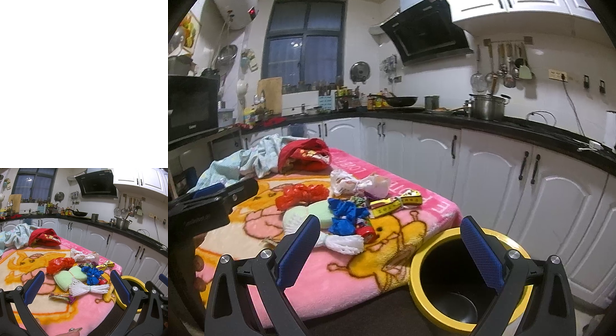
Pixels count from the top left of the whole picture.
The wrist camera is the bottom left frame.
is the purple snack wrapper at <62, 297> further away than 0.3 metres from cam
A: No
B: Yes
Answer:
A
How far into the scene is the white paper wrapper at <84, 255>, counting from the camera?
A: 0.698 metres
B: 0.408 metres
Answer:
B
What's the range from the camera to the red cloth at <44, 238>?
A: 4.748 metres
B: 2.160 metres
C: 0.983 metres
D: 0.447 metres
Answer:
D
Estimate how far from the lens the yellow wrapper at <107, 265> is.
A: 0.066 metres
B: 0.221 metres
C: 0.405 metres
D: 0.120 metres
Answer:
C
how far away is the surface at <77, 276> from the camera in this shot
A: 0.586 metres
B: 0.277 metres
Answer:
B
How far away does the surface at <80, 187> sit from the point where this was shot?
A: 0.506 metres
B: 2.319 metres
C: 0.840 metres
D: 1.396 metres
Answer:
D
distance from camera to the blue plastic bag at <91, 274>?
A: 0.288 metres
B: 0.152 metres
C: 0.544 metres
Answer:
A
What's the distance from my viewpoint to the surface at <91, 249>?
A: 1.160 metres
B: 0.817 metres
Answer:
A
